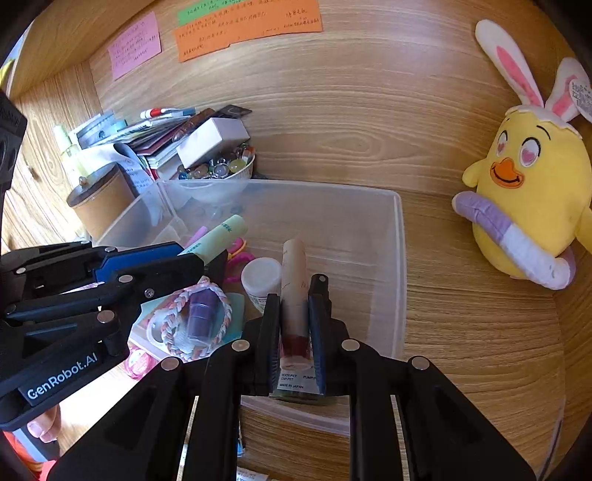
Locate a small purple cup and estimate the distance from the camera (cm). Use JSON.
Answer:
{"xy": [201, 313], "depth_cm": 15.8}

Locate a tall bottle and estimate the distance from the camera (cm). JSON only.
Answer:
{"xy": [293, 292], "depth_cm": 12.3}

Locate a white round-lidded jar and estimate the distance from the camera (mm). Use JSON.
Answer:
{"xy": [261, 275], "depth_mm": 148}

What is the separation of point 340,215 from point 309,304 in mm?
102

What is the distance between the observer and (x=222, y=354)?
71 millimetres

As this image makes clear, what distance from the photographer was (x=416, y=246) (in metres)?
0.215

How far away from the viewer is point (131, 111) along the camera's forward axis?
29.8 centimetres

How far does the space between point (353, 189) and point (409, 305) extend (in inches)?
4.22

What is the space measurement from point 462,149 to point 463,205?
0.344 ft

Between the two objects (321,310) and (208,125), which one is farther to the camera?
(208,125)

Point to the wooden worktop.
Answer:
(481, 351)

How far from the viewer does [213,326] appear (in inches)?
6.12

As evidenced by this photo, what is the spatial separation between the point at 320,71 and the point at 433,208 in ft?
0.718

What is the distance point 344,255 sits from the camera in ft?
0.710

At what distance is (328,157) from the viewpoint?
28.7cm

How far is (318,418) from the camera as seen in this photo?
119 mm

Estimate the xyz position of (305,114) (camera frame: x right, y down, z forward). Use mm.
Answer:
(18, -165, 254)

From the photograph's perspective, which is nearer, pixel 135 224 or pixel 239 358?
pixel 239 358

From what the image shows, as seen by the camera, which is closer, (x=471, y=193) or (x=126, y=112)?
(x=471, y=193)

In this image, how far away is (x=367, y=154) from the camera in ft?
0.877

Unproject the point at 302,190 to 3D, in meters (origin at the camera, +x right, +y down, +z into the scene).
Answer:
(0.009, -0.045, 0.184)
